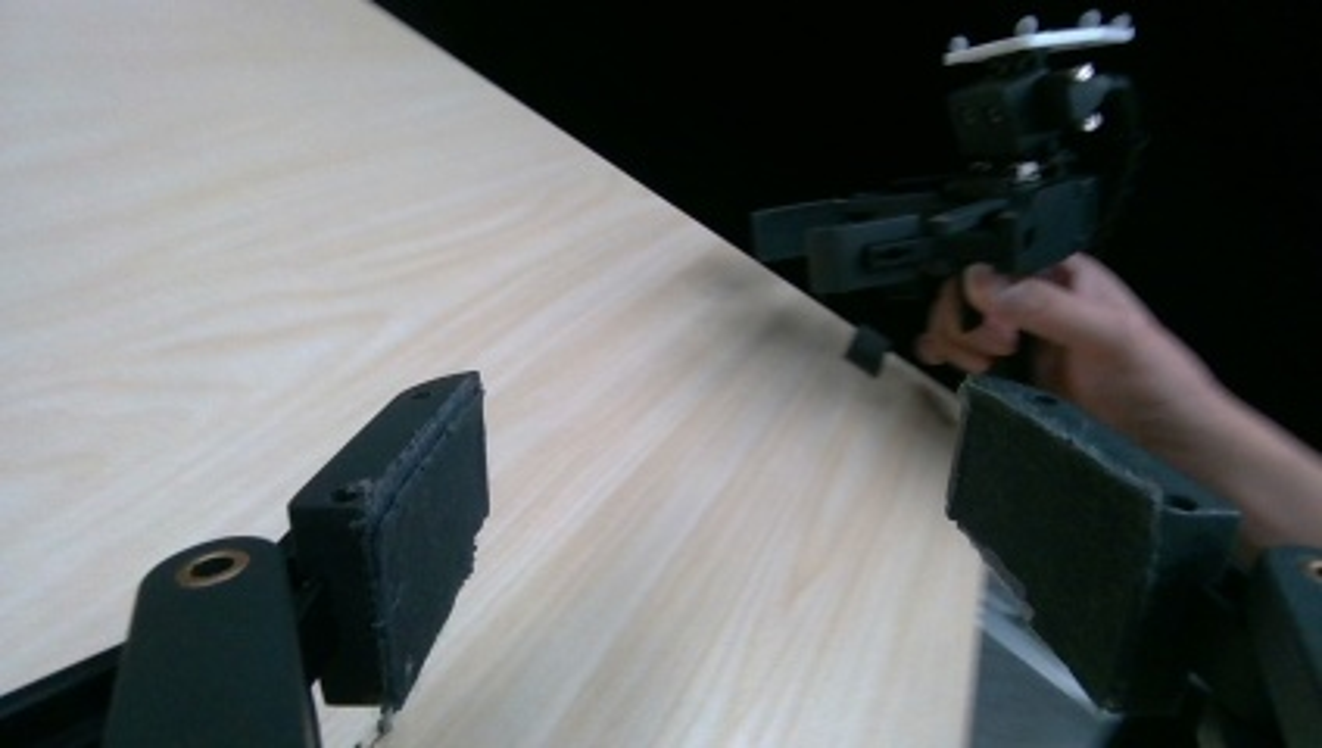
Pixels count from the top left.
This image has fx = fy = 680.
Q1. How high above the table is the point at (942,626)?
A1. Its height is 0.0 centimetres.

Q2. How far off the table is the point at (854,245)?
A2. It's 8.2 centimetres up.

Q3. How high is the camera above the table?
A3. The camera is at 16.5 centimetres.

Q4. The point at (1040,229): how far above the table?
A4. It's 11.3 centimetres up.

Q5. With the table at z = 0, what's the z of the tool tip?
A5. The drop is 9.7 centimetres.

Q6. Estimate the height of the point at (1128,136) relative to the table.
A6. Its height is 14.9 centimetres.

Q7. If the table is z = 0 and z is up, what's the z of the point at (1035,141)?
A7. It's 13.2 centimetres up.

